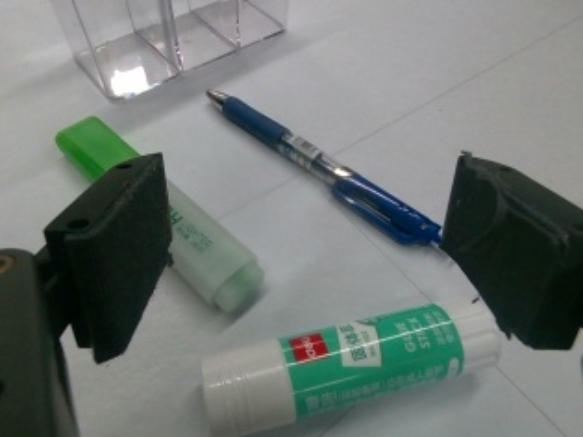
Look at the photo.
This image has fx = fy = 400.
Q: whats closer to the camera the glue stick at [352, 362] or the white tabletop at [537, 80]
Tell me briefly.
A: That would be the glue stick.
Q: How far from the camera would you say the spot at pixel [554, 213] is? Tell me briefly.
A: Roughly 3.1 inches.
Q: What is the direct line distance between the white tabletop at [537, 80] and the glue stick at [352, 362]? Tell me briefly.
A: It's about 8.9 inches.
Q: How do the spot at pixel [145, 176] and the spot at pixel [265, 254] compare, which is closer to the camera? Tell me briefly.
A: Pretty sure it's the spot at pixel [145, 176].
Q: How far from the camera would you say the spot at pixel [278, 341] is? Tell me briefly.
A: The depth is 5.1 inches.
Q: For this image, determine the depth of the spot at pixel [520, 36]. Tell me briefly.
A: Close to 11.0 inches.
